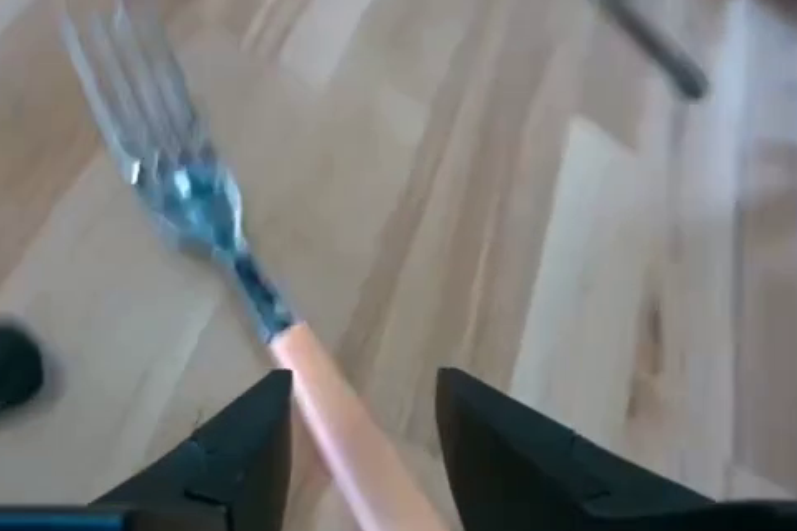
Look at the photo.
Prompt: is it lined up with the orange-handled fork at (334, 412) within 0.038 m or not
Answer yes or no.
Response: yes

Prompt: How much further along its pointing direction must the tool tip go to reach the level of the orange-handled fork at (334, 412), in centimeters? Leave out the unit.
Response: 1.6

